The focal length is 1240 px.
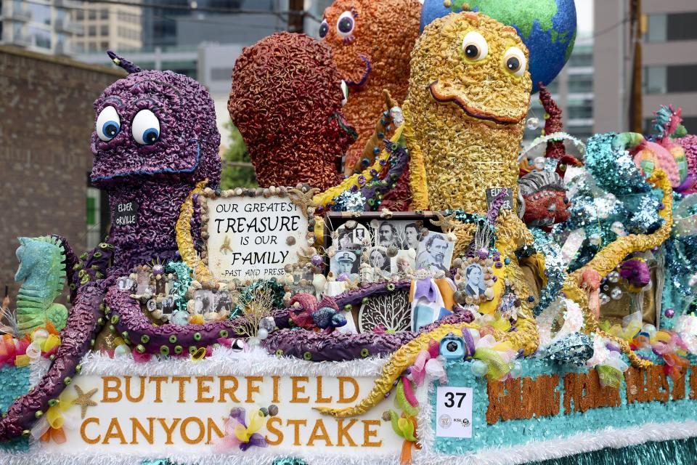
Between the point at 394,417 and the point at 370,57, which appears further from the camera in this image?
the point at 370,57

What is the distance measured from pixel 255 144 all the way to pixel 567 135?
2.99m

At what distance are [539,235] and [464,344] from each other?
2436 mm

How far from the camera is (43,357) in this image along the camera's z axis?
29.6 ft

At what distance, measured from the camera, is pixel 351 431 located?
8.43m

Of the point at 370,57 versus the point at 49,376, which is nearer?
the point at 49,376

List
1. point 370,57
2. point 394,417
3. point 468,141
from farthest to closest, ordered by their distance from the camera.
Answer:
point 370,57, point 468,141, point 394,417

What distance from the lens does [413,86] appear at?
10234mm

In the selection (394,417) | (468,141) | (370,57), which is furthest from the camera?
(370,57)

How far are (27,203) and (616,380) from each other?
13619mm

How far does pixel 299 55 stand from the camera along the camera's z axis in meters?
10.2

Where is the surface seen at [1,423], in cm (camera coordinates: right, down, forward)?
(-247, 136, 881)

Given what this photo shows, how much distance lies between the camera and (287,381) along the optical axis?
8.57m

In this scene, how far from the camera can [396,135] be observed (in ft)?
34.0

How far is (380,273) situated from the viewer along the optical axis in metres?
9.13

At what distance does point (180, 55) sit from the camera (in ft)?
209

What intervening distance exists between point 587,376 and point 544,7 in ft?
11.9

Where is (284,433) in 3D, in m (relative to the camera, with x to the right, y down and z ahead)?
(-0.45, 1.39, 8.56)

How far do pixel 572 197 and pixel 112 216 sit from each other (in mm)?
4149

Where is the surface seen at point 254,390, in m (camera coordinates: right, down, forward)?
(-0.66, 1.10, 8.62)

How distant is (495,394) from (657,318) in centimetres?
368

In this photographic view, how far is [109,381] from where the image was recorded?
888 cm

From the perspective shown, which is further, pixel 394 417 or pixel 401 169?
pixel 401 169
